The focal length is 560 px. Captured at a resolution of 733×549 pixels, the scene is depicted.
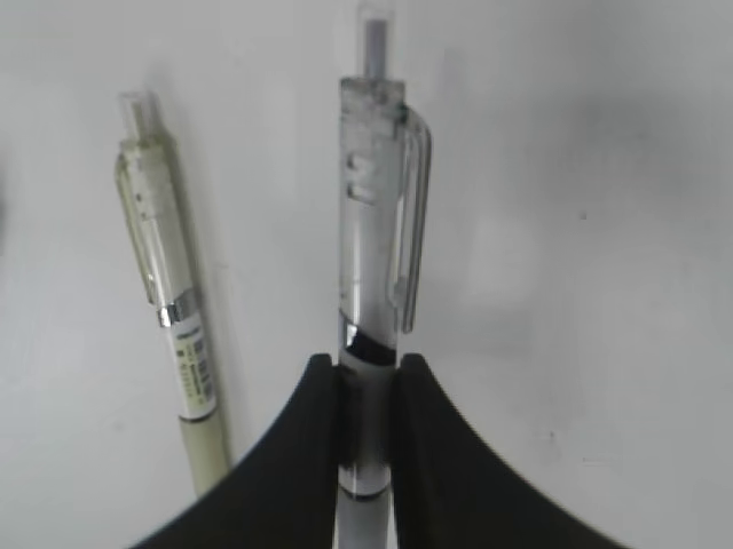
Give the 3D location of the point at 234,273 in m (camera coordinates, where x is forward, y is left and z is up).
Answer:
(0.162, 0.039, -0.006)

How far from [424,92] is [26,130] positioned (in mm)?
107

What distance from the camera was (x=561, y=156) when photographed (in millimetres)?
132

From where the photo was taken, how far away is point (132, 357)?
0.181 metres

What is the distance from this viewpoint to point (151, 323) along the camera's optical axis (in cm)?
17.4

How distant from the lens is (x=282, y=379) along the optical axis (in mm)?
176

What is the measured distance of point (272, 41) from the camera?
13.1 cm

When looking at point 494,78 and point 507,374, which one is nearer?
point 494,78

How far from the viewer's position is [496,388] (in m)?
0.164

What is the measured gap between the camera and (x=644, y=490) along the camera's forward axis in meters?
0.171

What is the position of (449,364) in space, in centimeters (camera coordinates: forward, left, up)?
(16.3, -2.3, -3.3)

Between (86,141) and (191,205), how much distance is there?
0.104 feet

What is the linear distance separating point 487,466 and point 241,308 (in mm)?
106

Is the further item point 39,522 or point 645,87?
point 39,522

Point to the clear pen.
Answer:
(371, 286)

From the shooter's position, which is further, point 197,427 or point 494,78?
point 197,427

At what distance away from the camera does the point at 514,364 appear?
15.9 cm

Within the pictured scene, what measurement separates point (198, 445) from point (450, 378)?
8.3 cm
